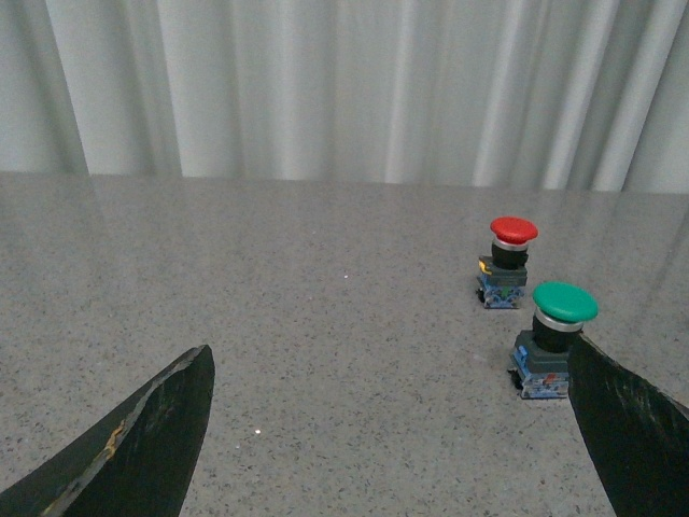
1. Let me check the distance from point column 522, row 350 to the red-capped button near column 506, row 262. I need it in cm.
10.0
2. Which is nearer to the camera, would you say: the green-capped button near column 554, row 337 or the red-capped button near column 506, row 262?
green-capped button
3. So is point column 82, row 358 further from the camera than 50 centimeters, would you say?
no
